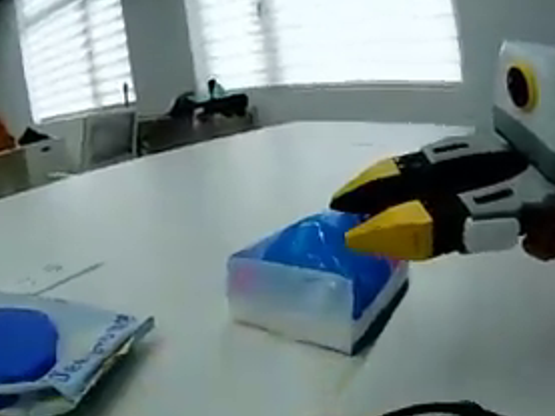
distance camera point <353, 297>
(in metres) Roughly 0.262 metres.
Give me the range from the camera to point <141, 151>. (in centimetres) Roughly 290.9 centimetres.
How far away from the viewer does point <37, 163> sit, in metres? Roughly 3.088 metres.
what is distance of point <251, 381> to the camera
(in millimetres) Roughly 246 millimetres.
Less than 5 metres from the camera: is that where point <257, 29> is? Yes.
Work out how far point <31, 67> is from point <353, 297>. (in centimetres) Roughly 521.8 centimetres.
